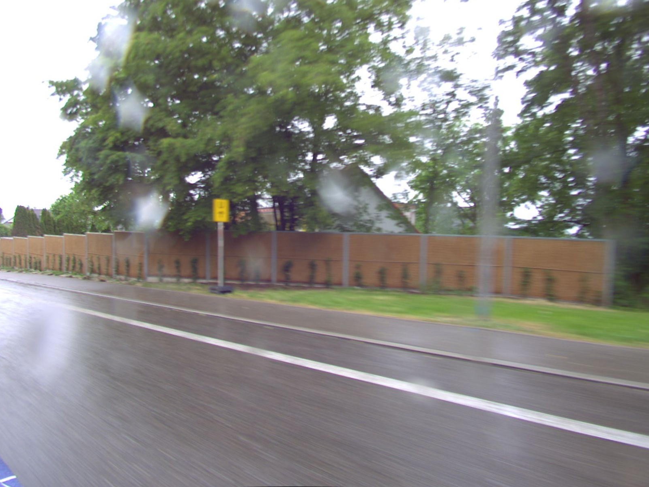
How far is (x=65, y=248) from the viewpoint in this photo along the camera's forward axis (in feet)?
62.5

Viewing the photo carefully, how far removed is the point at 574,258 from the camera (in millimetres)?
12135

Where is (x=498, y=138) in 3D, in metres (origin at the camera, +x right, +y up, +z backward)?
(2.84, 1.68, -6.87)

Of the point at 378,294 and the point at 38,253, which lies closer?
the point at 378,294

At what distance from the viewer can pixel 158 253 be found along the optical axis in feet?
48.3

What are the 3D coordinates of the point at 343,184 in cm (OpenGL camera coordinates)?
(61, 187, -1329)

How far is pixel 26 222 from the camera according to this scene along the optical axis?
3893cm

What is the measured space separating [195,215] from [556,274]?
36.2ft

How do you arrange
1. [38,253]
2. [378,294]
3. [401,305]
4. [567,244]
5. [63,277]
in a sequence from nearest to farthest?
[401,305], [378,294], [567,244], [63,277], [38,253]

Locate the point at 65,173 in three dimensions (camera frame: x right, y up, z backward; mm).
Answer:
(-21871, 5725, -32725)

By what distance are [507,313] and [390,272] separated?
605cm

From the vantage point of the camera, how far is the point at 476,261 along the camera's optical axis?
1306 cm

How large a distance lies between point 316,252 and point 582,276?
7.79m

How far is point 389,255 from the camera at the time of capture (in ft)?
44.2

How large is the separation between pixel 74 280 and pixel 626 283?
19039mm

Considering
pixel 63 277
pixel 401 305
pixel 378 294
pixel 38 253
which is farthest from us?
pixel 38 253

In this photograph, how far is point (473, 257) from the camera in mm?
13060

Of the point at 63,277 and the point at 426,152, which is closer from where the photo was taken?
the point at 426,152

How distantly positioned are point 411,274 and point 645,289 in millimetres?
8007

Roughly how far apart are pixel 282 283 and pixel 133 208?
6369mm

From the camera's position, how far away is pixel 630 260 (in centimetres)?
1431

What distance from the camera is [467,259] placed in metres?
13.1
